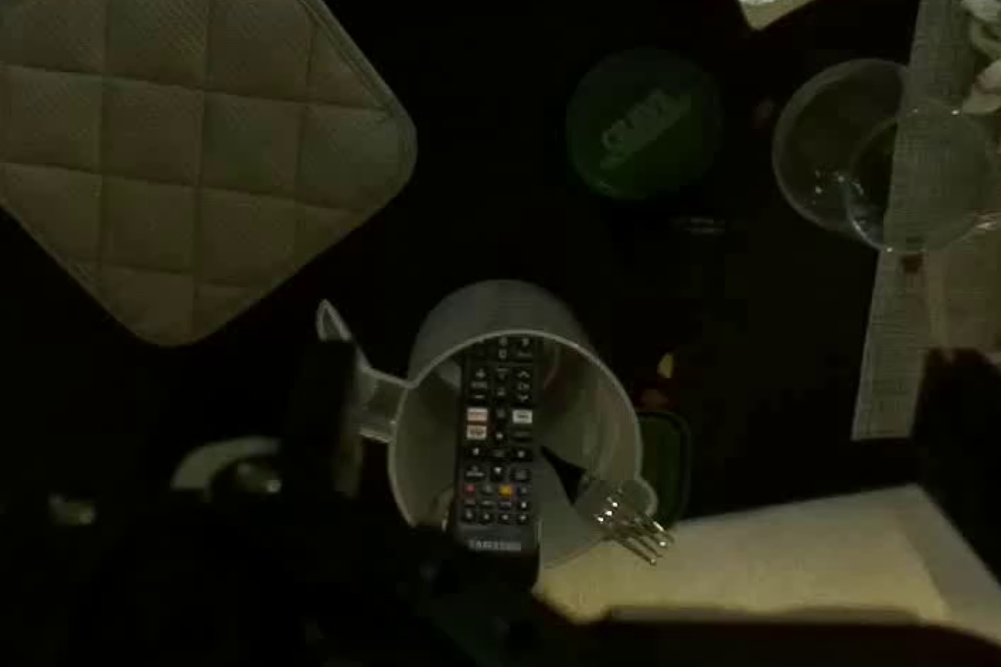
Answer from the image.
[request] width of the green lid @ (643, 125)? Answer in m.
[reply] about 0.088 m
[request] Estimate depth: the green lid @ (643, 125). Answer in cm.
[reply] about 57.7 cm
